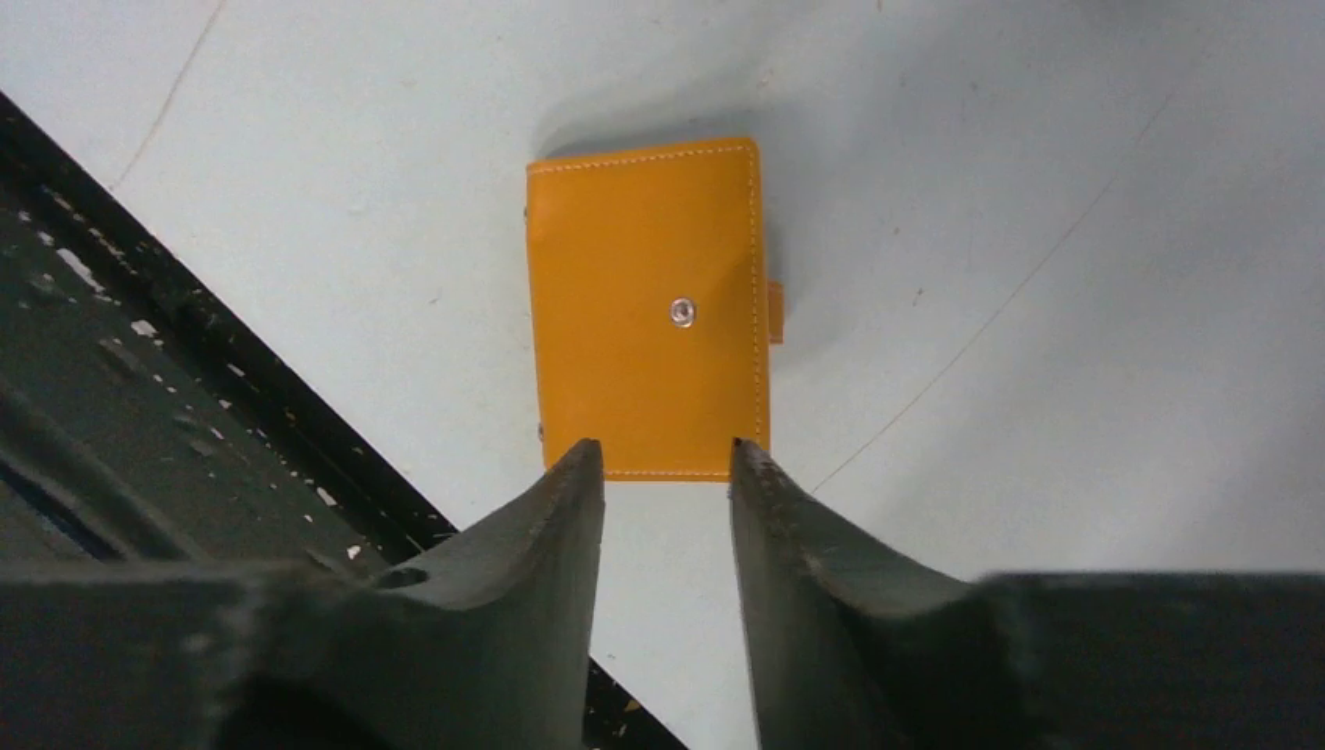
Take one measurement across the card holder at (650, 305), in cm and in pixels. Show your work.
Real size ≈ 10.2 cm
Opposite edges: (645, 149), (669, 480)
Size in the image = √((669 − 645)² + (480 − 149)²) = 332 px
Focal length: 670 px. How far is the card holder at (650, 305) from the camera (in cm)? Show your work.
Distance = focal length × real size ÷ size in the image = 670 × 10.2 ÷ 332 = 20.6 cm
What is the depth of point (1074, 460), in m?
0.28
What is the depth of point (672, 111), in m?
0.24
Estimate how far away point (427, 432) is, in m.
0.23
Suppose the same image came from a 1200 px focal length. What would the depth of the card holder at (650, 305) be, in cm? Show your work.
Distance = focal length × real size ÷ size in the image = 1200 × 10.2 ÷ 332 = 36.9 cm
